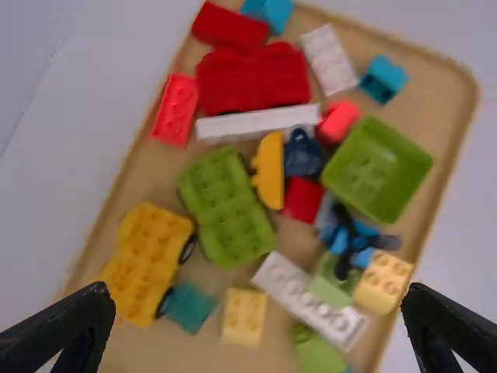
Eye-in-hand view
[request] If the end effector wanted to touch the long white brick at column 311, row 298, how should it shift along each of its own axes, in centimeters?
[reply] Using the gripper's own axes, the move from the fingertips to the long white brick at column 311, row 298 is 4.6 cm right, 11.9 cm down and 11.5 cm forward.
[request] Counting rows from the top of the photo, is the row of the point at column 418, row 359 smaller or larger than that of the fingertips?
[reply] The row number is larger for the point at column 418, row 359.
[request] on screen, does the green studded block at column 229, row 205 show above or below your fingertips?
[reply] The green studded block at column 229, row 205 appears above the fingertips in the photo.
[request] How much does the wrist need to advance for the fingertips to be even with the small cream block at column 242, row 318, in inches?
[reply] About 4.1 in.
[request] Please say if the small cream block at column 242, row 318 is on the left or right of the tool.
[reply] I'm going with left.
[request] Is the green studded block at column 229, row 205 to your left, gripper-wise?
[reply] Yes.
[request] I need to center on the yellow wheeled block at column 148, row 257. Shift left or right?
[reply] Going by the photo, left.
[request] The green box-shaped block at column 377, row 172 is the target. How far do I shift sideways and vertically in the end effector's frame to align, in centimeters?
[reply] It's 10.0 cm right and 2.4 cm down in the gripper's frame.
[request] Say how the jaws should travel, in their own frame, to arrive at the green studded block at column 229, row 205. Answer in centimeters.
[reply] In the end effector's frame, the offset from the fingertips to the green studded block at column 229, row 205 is 2.2 cm left, 5.3 cm down and 15.5 cm forward.
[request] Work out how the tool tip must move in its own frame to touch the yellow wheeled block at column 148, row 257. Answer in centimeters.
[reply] Measured from the fingertips in the gripper's frame, the yellow wheeled block at column 148, row 257 lies 9.0 cm left, 9.0 cm down and 13.2 cm forward.
